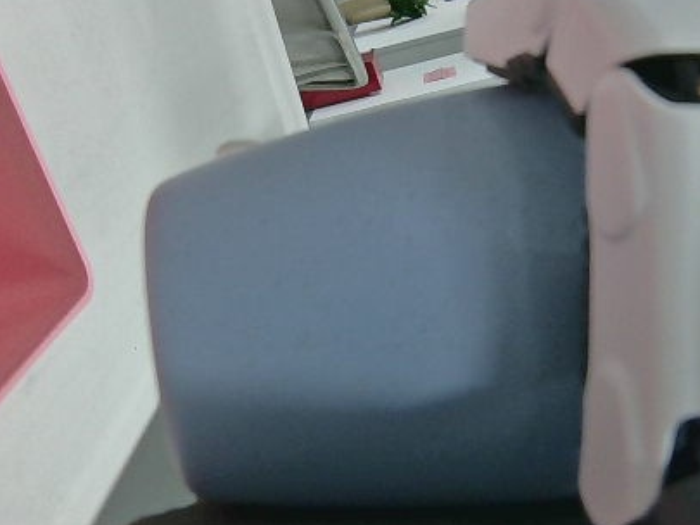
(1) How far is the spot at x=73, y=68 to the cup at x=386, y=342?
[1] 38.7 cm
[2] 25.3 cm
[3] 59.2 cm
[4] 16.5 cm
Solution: [3]
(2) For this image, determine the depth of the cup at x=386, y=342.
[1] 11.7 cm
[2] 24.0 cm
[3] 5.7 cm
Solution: [1]
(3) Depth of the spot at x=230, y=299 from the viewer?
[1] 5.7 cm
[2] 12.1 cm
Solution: [2]
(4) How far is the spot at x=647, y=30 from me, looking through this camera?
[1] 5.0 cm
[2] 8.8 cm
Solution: [2]
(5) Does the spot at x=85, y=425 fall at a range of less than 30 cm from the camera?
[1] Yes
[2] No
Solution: [2]
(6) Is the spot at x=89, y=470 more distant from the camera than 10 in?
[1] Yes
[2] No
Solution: [1]
